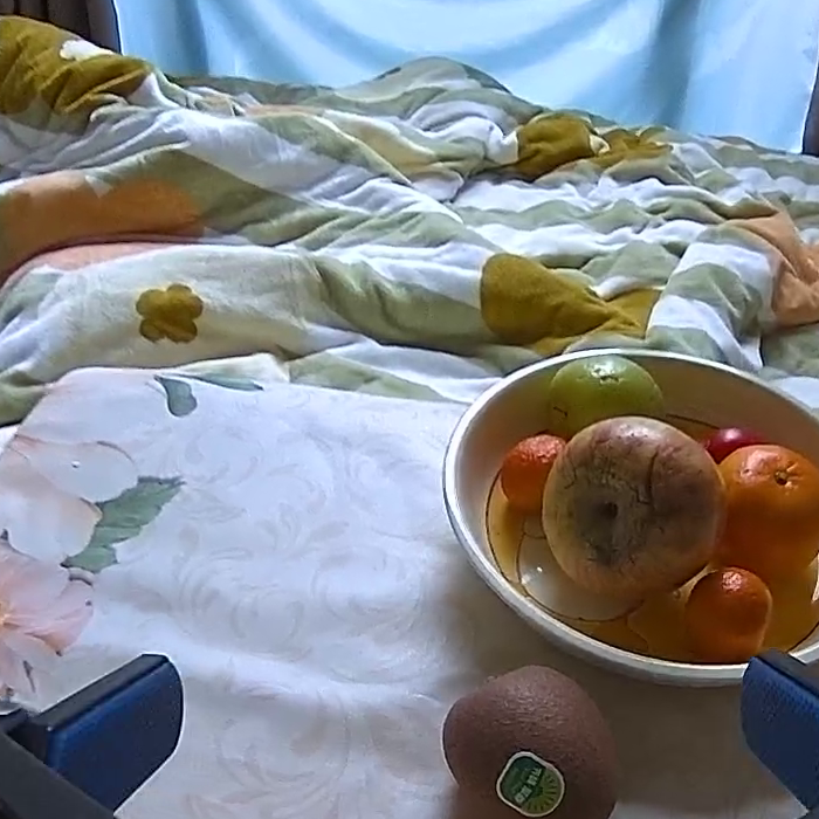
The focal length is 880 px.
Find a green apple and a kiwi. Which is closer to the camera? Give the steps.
Green apple: pixel (599, 387), depth ≈ 38.0 cm
Kiwi: pixel (528, 741), depth ≈ 26.2 cm
Compare the depths: 26.2 < 38.0
Answer: kiwi
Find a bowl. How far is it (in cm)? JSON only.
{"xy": [703, 398], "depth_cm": 43.1}
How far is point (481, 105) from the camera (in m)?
1.19
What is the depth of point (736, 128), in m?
1.49
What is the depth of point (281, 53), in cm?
148.2
